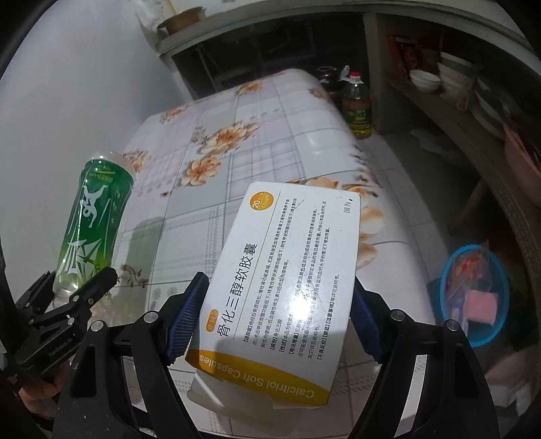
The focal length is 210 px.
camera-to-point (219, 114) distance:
38.8 cm
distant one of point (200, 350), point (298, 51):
Point (298, 51)
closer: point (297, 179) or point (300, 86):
Point (297, 179)
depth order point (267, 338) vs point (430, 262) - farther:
Point (430, 262)
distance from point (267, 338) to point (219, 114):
43.2 cm
